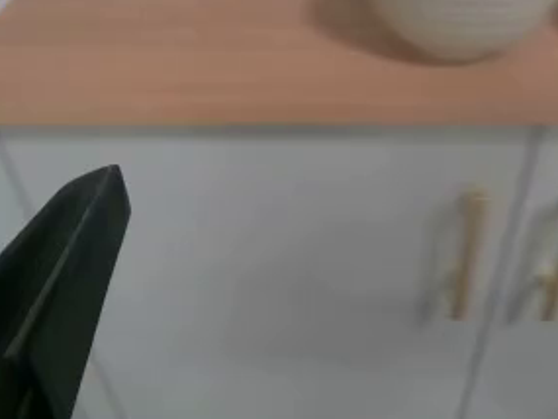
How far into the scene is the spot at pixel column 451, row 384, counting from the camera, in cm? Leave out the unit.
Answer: 62.5
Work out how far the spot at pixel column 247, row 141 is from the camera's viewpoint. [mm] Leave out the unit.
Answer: 418
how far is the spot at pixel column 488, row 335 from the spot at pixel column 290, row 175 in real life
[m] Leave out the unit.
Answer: 0.261
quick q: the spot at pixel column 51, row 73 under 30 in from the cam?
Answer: Yes
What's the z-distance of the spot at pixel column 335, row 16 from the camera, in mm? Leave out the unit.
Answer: 482
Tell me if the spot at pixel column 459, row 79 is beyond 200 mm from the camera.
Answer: Yes
